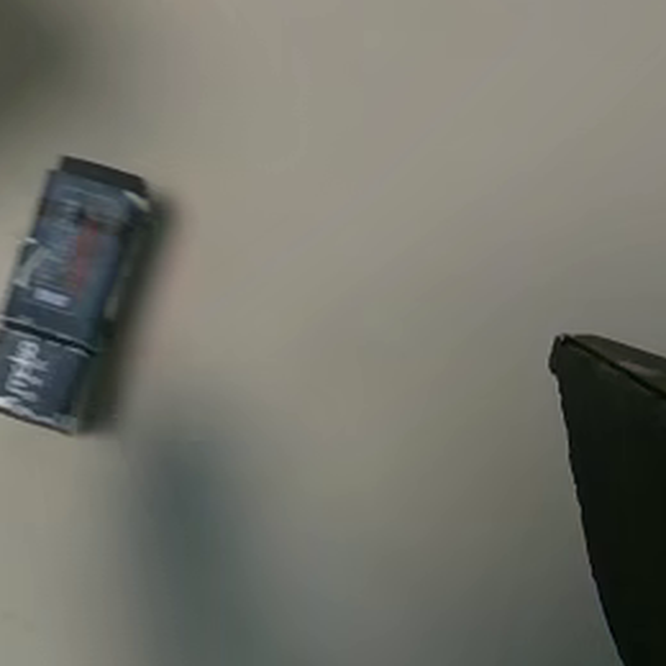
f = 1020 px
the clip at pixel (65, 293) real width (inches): 0.8
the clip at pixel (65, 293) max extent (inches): 1.7
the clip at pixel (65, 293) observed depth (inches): 6.5
